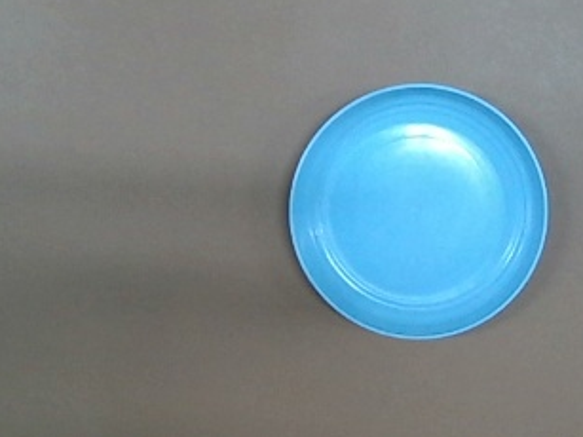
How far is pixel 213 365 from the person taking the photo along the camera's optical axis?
2.054ft

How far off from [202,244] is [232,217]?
3.4 centimetres

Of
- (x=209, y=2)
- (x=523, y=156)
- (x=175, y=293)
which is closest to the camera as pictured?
(x=523, y=156)

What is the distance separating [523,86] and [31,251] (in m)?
0.418

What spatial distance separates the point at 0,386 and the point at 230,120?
0.984 ft

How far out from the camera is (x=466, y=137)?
1.819 ft

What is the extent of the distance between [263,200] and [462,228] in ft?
0.525

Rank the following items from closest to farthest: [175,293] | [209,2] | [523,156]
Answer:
[523,156]
[209,2]
[175,293]

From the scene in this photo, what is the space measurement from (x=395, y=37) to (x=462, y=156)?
106 mm

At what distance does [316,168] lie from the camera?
570 millimetres

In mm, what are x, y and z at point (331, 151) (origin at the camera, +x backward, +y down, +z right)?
(-569, -52, 32)

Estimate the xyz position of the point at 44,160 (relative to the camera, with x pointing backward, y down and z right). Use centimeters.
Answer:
(-62.0, -4.7, -19.5)

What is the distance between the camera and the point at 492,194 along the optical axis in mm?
559

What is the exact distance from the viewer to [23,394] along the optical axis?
65.7cm

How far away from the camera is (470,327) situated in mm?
560

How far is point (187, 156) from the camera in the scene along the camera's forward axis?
1.972 ft

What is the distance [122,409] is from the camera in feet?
2.117

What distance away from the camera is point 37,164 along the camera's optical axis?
2.040 ft

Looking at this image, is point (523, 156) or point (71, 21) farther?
point (71, 21)

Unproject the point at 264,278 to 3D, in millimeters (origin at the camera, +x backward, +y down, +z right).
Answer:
(-607, 48, -20)

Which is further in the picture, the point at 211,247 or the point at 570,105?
the point at 211,247

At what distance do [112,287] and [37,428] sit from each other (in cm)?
14.2

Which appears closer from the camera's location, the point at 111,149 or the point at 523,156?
the point at 523,156
